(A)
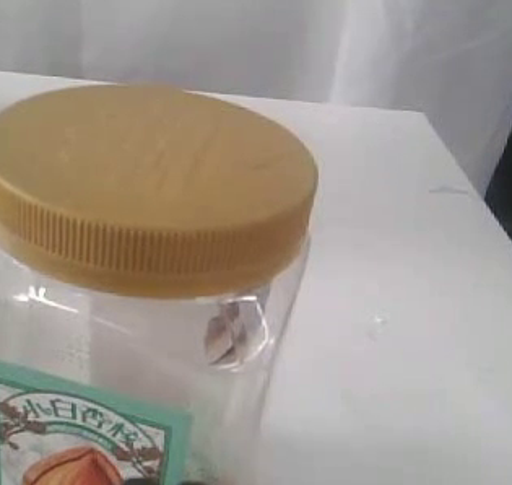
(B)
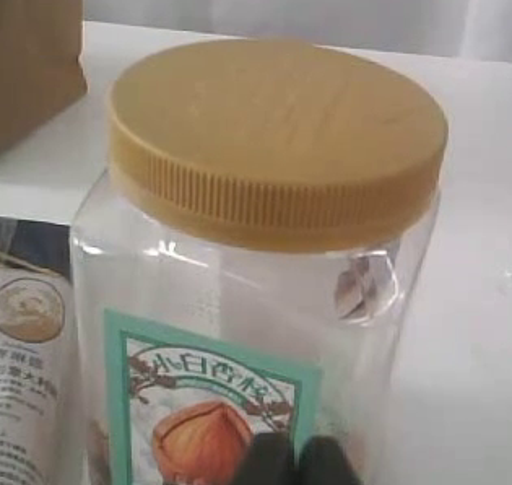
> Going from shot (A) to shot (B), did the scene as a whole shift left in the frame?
no
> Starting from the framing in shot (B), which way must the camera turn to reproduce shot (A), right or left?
right
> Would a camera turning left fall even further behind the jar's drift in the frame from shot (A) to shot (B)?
yes
